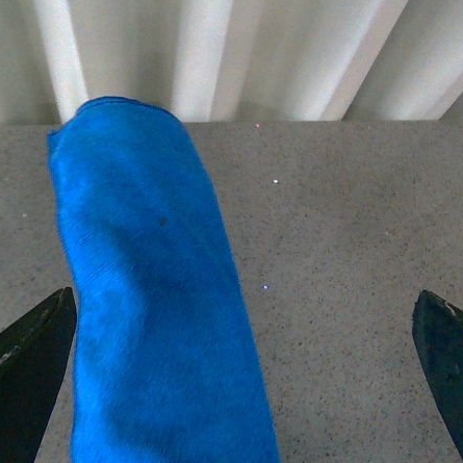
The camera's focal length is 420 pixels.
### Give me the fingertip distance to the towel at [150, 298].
roughly 15.6 centimetres

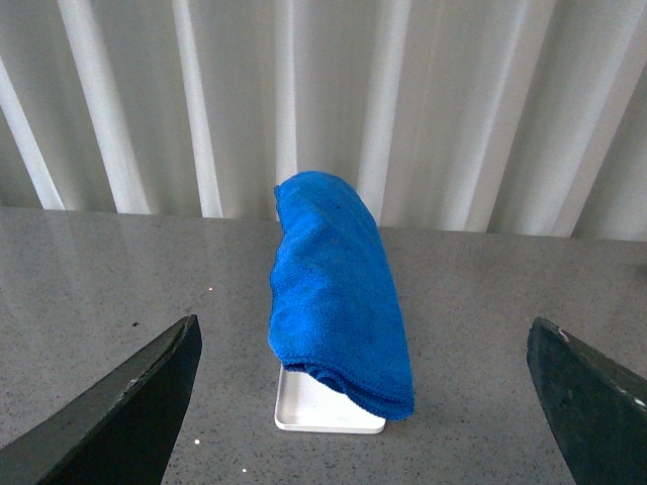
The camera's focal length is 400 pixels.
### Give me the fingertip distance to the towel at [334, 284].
roughly 23.2 centimetres

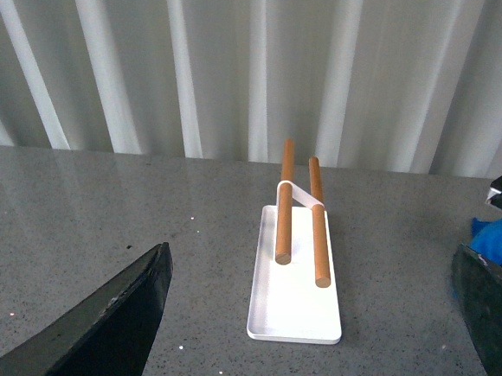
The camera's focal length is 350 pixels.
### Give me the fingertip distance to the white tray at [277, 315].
roughly 33.7 centimetres

